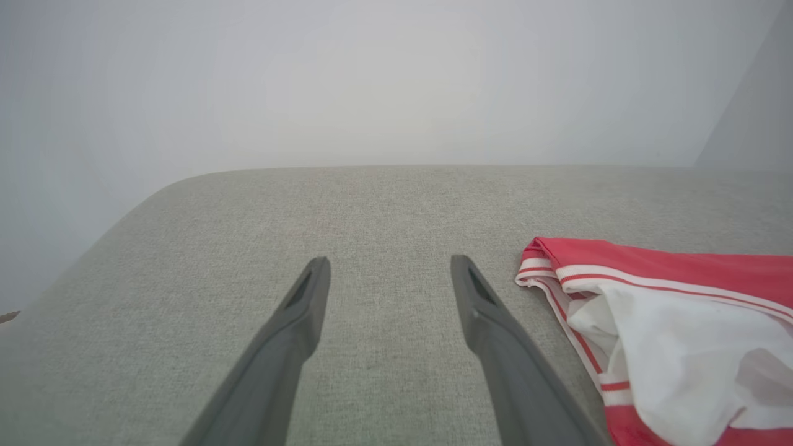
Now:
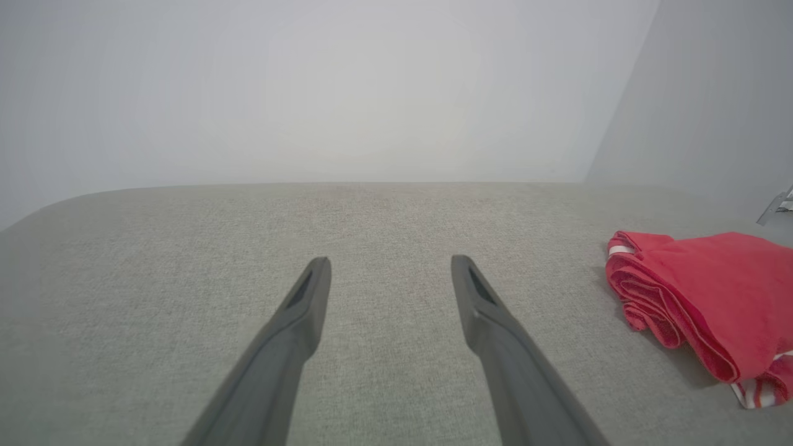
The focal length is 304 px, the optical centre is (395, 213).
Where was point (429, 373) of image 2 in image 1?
[579, 369]
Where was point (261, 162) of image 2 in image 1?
[350, 145]
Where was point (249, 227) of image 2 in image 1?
[361, 209]
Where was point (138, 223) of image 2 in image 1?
[258, 203]
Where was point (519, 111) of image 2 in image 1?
[625, 86]
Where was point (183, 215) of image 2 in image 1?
[296, 196]
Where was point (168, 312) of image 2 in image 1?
hidden
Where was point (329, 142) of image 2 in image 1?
[416, 124]
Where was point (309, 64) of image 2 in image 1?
[401, 44]
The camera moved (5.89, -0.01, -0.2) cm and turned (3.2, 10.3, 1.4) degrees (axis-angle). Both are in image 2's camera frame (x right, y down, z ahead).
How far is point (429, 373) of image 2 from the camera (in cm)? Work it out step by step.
Match in image 1: (579, 369)
Lens distortion: small
With the camera's turn undone = (579, 369) rotated by (-3.2, -10.3, -1.4) degrees = (519, 373)
Parallax in x = 519 - 429 = 90 px
Pixels from centre = 519 - 395 = 124 px
Depth = (focal length × move right - pixels from centre × move ahead) / parallax = (304 × 5.89 - 124 × (-0.2)) / 90 = (1790.56 - (-24.8)) / 90 = 1815.36 / 90 = 20.2 cm
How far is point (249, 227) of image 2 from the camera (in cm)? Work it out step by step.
Match in image 1: (361, 209)
Lens distortion: small
With the camera's turn undone = (361, 209) rotated by (-3.2, -10.3, -1.4) degrees = (304, 228)
Parallax in x = 304 - 249 = 55 px
Pixels from centre = 304 - 395 = -91 px
Depth = (focal length × move right - pixels from centre × move ahead) / parallax = (304 × 5.89 - (-91) × (-0.2)) / 55 = (1790.56 - 18.2) / 55 = 1772.36 / 55 = 32.2 cm
